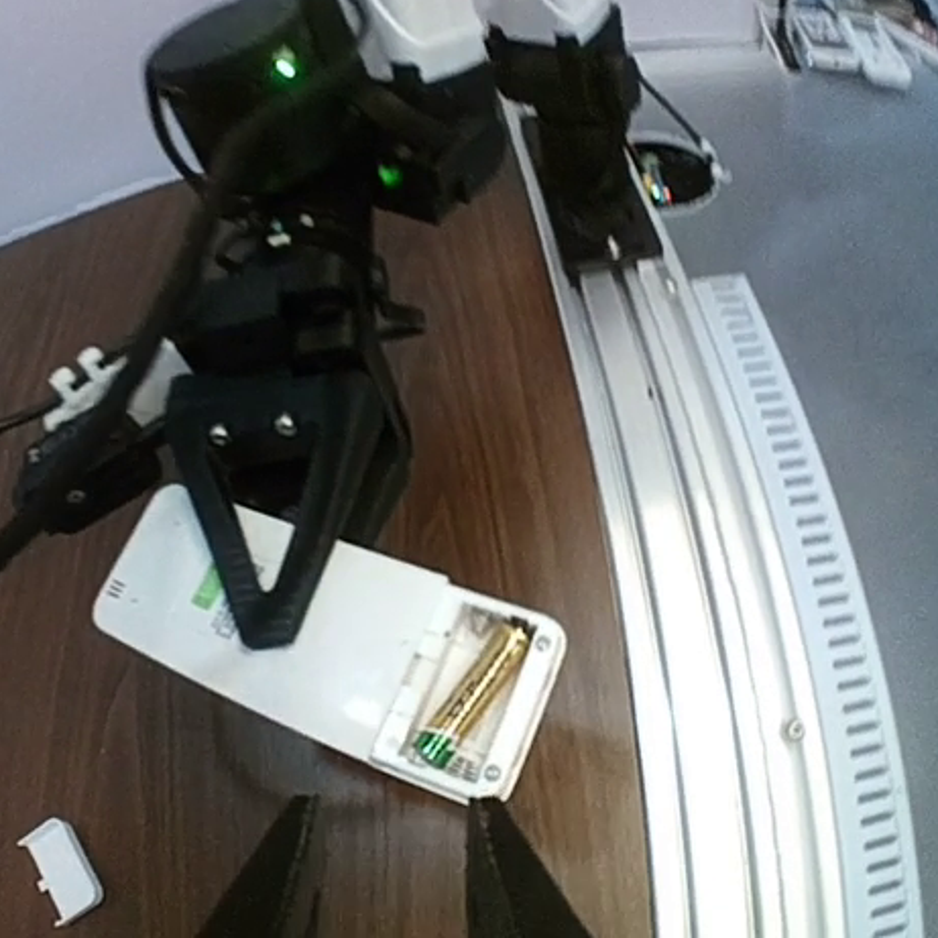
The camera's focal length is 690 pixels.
Operator: need to line the fingers up with the gold battery, which way, left or right? Reply in plain English.
Robot: Right!
Operator: please estimate depth for the gold battery
Reply in plain English.
Robot: Maybe 17.0 centimetres.
